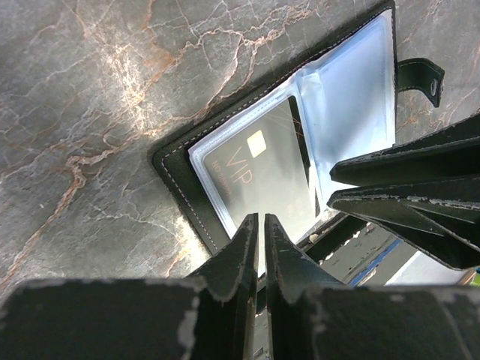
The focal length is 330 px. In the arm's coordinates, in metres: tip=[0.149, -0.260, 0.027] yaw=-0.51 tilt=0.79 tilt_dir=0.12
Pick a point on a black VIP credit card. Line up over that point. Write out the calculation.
Black VIP credit card: pixel (256, 164)
Where the gripper would land: (244, 209)
Gap right in the picture ~ 0.007 m
Gap up in the picture ~ 0.022 m
Picture right, in the arm's axes = (cos(yaw), sin(yaw)) = (cos(-0.51), sin(-0.51)) = (0.873, -0.488)
Picture up, in the arm's axes = (-sin(yaw), cos(yaw)) = (0.488, 0.873)
Move = gap right * picture right + gap up * picture up = 0.007 * (0.873, -0.488) + 0.022 * (0.488, 0.873) = (0.017, 0.016) m
Goal = tip + move = (0.149, -0.260) + (0.017, 0.016) = (0.166, -0.244) m
Distance to move = sqrt(0.017**2 + 0.016**2) = 0.023 m
Lined up to begin with (within 0.02 m)? 0.023 >= 0.02, so no
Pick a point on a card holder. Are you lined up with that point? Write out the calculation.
Card holder: pixel (314, 88)
Where the gripper would land: (244, 209)
Gap right in the picture ~ 0.041 m
Gap up in the picture ~ 0.053 m
Picture right, in the arm's axes = (cos(yaw), sin(yaw)) = (cos(-0.51), sin(-0.51)) = (0.873, -0.488)
Picture up, in the arm's axes = (-sin(yaw), cos(yaw)) = (0.488, 0.873)
Move = gap right * picture right + gap up * picture up = 0.041 * (0.873, -0.488) + 0.053 * (0.488, 0.873) = (0.062, 0.026) m
Goal = tip + move = (0.149, -0.260) + (0.062, 0.026) = (0.211, -0.234) m
Distance to move = sqrt(0.062**2 + 0.026**2) = 0.067 m
Lined up (within 0.02 m)? 0.067 >= 0.02, so no
